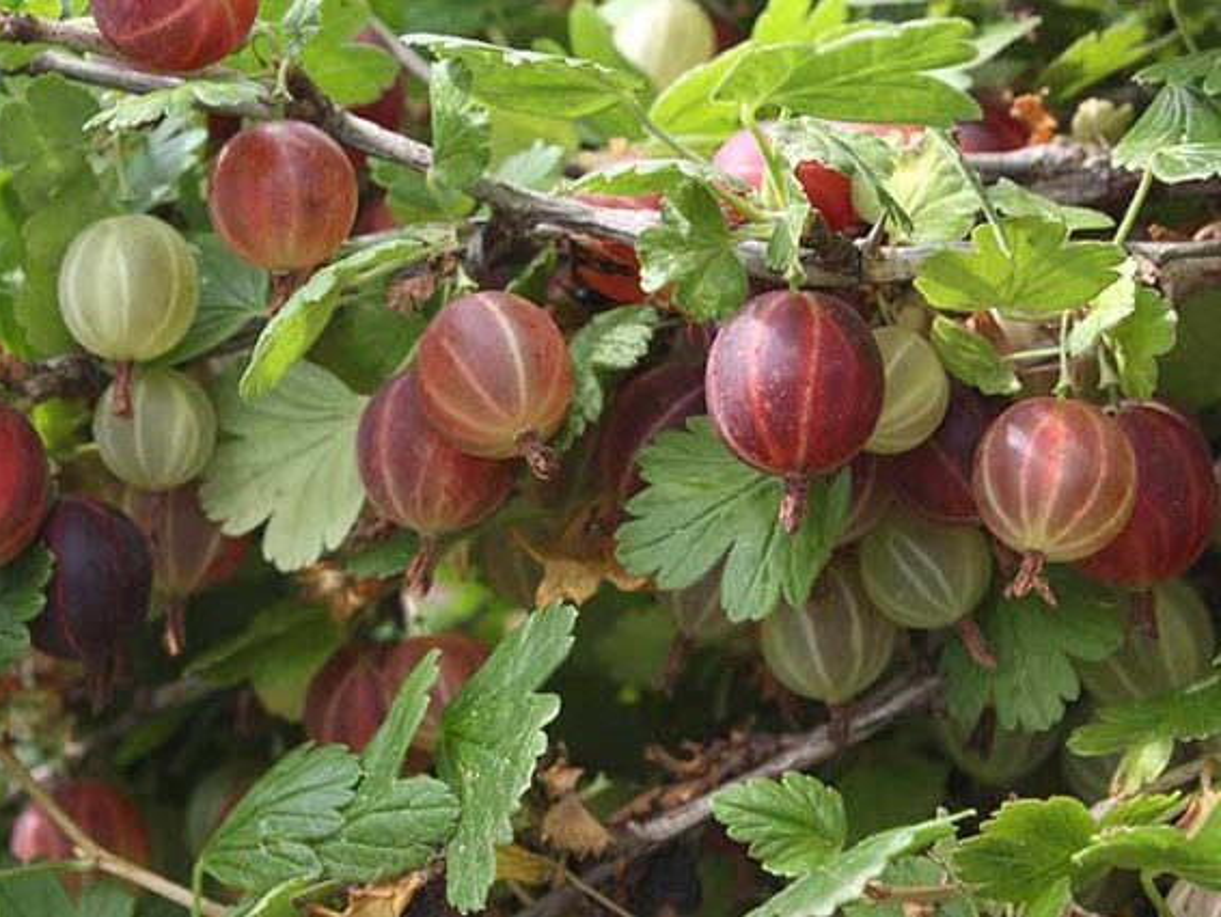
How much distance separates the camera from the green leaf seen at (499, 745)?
~33.3 cm
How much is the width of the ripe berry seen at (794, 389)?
~1.8 cm
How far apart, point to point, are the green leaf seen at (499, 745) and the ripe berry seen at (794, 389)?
~5.2 cm
